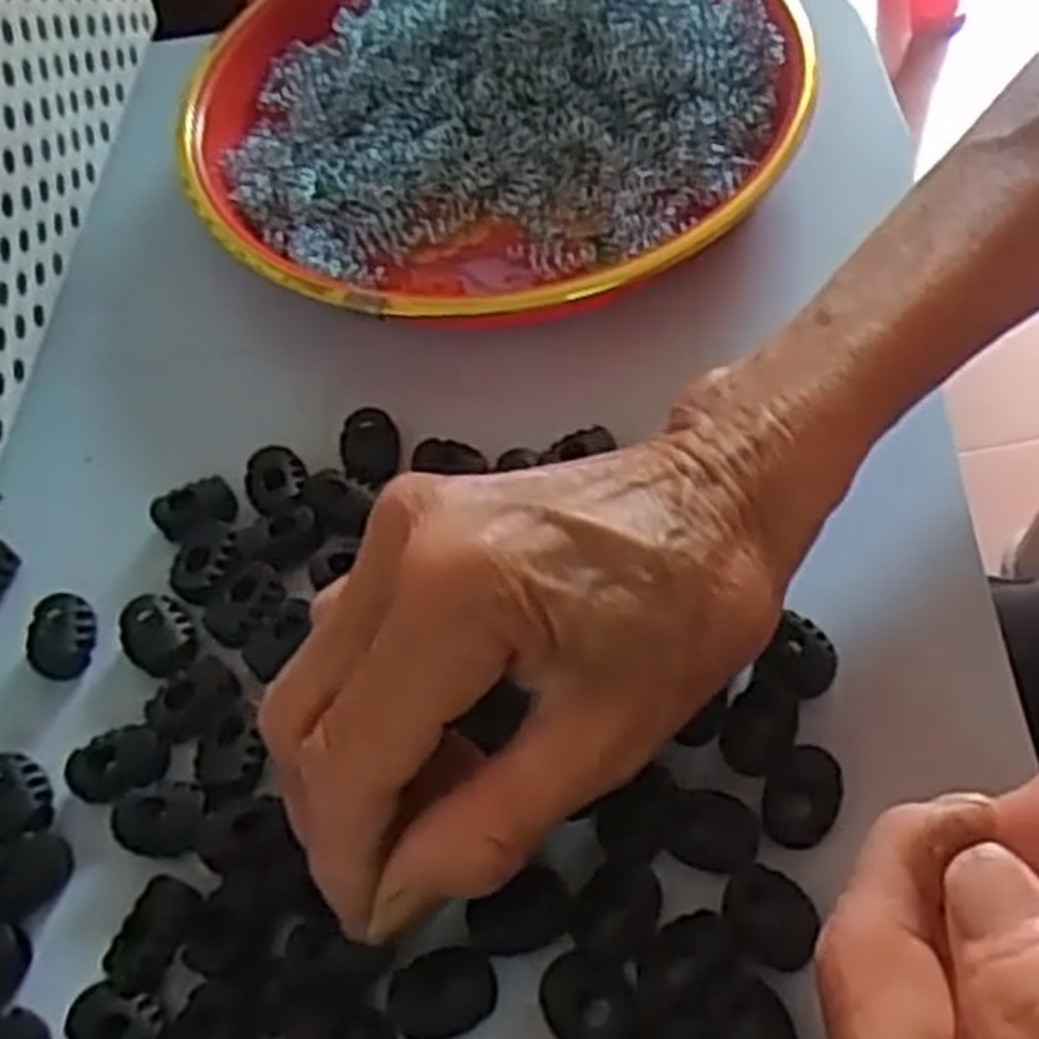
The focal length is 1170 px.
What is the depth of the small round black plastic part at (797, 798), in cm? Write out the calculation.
Opposite edges: (800, 744), (800, 851)
Physical size ≈ 2.5 cm
Apparent size = 851 - 744 = 107 px
Distance from the camera = focal length · physical size / apparent size = 1170 · 2.5 / 107 = 27.3 cm
